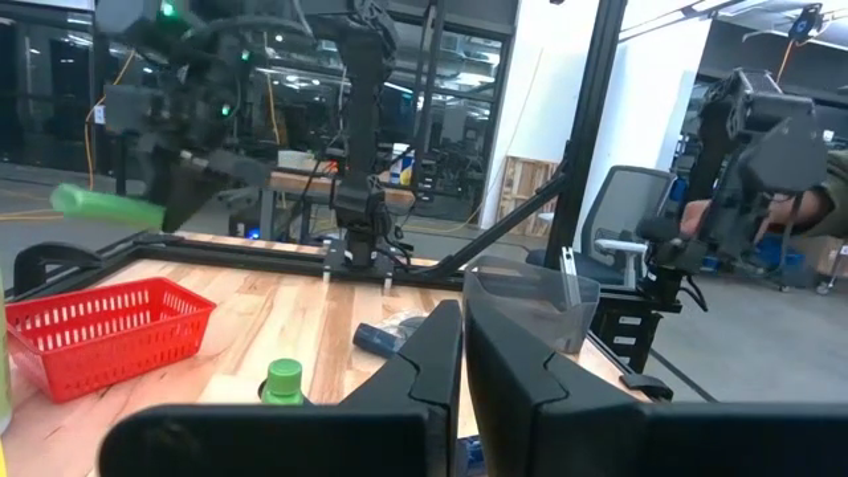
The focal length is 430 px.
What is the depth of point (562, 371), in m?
0.07
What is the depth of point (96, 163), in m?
3.63
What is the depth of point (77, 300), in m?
0.43
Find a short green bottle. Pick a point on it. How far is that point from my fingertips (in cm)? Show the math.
Where the fingertips would meet: at (467, 317), depth ≈ 11.0 cm
Short green bottle: at (281, 391), depth ≈ 29.4 cm
Ahead = object depth - fingertip depth = 29.4 - 11.0 = 18.4 cm
Right of the fingertips ≈ -11.0 cm
Down from the fingertips ≈ 8.3 cm
Distance = √(ahead² + right² + down²) = √(18.4² + (-11.0)² + 8.3²) = 23.0 cm
